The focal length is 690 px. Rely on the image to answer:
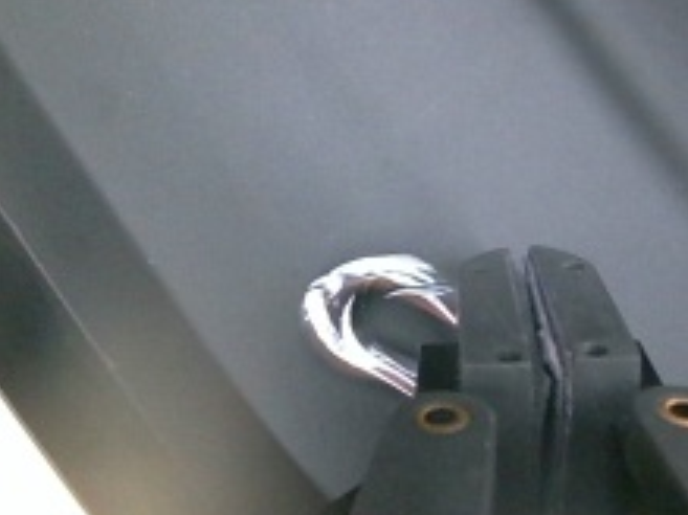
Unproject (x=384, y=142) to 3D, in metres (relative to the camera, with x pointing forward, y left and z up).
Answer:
(0.130, -0.008, 0.022)

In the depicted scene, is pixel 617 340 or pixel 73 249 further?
pixel 73 249

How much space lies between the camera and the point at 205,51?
0.438 feet

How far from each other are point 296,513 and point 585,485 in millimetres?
68

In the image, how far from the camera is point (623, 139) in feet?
0.414

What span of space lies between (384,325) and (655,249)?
54 millimetres

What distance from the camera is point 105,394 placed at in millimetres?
132

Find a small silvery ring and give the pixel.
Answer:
[369,318]

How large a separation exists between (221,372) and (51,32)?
7.0 cm

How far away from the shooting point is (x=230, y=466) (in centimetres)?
13.1

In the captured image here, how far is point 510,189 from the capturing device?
0.420ft

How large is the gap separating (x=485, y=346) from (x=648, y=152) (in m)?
0.070

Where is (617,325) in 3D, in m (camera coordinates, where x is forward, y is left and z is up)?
(0.080, -0.034, -0.008)

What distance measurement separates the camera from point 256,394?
0.131m

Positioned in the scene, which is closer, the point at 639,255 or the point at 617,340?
the point at 617,340

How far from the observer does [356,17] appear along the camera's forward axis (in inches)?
5.16

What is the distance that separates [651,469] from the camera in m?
0.063
